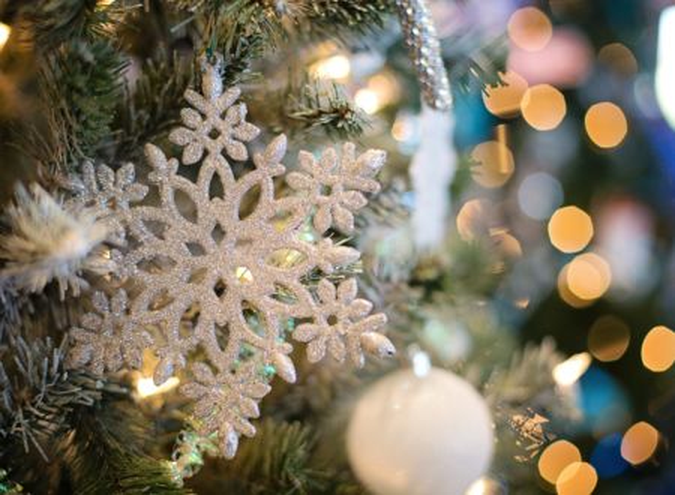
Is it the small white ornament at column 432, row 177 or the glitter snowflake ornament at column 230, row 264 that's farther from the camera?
small white ornament
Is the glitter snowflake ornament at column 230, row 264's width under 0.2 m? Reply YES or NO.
YES
